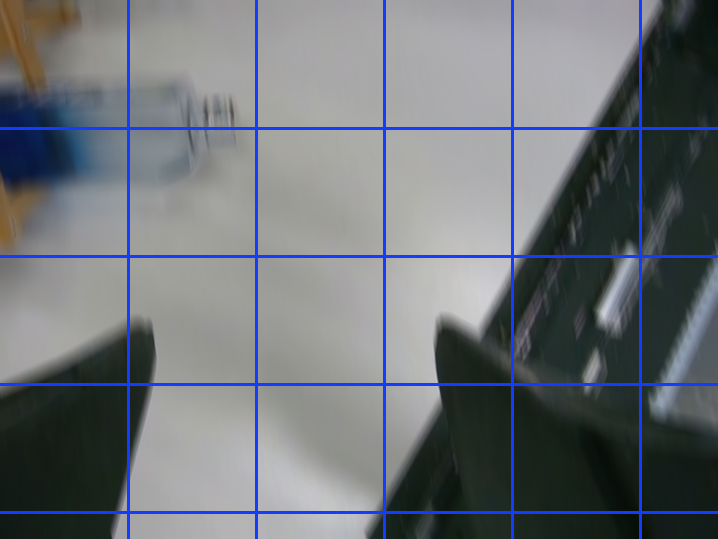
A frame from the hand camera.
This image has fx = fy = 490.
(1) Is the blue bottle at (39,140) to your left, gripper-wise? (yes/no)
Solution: Yes.
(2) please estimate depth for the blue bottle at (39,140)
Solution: ~345 millimeters.
